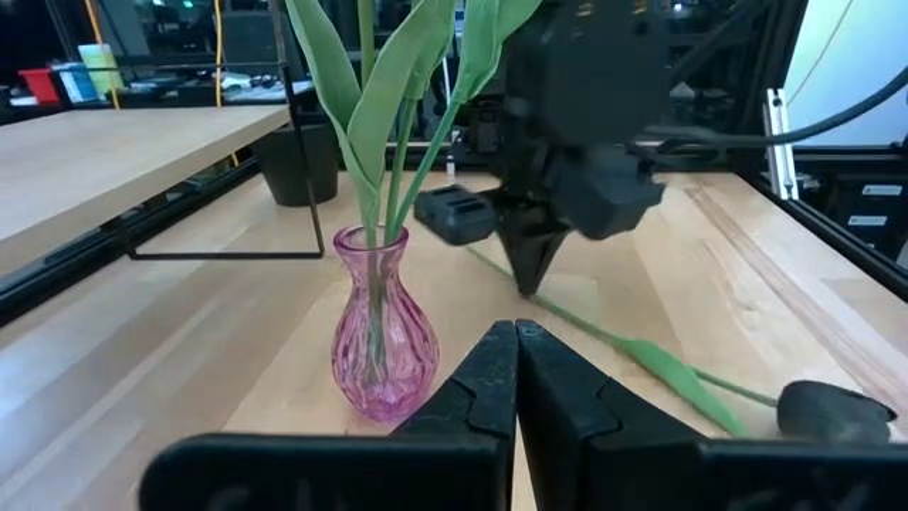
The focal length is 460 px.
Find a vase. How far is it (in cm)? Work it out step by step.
Location: (386, 342)
Edge pixels: (338, 323), (429, 324)
Apparent size = sqrt((429 - 338)**2 + (324 - 323)**2) = 91 px
Real size ~ 4.8 cm
Distance from the camera = focal length * real size / apparent size = 460 * 4.8 / 91 = 24.3 cm
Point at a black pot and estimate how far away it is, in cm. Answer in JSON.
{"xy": [275, 149], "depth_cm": 54.4}
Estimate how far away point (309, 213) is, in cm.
56.7
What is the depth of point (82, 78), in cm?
200.1
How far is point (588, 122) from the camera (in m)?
0.221
